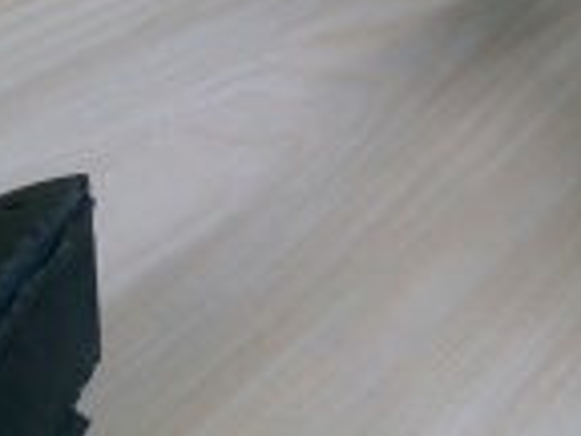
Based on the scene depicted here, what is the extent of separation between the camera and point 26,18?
251 mm

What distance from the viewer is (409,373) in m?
0.242

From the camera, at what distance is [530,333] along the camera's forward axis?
10.30 inches

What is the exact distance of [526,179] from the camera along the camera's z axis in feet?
0.947

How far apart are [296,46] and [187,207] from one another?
0.237 feet

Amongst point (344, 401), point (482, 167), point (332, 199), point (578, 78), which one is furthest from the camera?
point (578, 78)

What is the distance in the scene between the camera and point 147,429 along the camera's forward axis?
0.212 metres

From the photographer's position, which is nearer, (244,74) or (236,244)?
(236,244)

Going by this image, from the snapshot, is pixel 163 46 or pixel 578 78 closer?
pixel 163 46

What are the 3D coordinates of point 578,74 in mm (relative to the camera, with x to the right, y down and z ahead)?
(108, -54, 321)

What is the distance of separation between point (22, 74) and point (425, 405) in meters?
0.143

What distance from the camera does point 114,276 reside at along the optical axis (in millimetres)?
226

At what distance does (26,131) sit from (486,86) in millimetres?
156

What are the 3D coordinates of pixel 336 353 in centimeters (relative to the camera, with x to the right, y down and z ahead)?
(1.3, 3.6, 23.7)

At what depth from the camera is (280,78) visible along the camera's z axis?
27.2 cm

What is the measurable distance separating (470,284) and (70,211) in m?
0.188

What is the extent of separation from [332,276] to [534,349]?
66 mm

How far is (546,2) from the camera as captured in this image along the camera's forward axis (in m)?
0.334

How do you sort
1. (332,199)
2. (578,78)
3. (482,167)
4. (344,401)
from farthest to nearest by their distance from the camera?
(578,78) → (482,167) → (332,199) → (344,401)

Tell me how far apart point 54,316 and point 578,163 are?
24.8 centimetres

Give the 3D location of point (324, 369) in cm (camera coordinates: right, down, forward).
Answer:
(0.9, 4.0, 23.4)

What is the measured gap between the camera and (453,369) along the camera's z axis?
248 millimetres

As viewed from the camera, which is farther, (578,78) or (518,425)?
(578,78)
